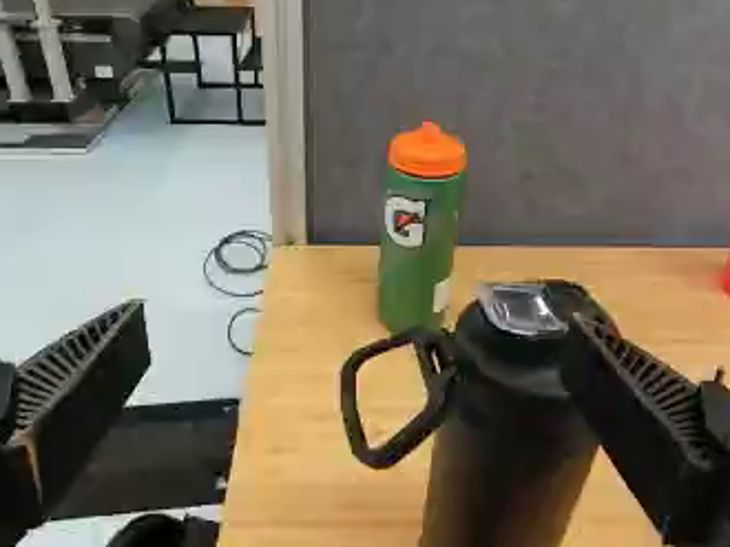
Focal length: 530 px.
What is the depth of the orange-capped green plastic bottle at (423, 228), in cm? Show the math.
Real size: about 6.9 cm
Opposite edges: (382, 225), (457, 232)
Apparent size = sqrt((457 - 382)^2 + (232 - 225)^2) = 75 px
Distance = focal length * real size / apparent size = 530 * 6.9 / 75 = 48.8 cm
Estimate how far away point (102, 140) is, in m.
2.58
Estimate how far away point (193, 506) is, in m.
1.04
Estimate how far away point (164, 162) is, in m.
2.38
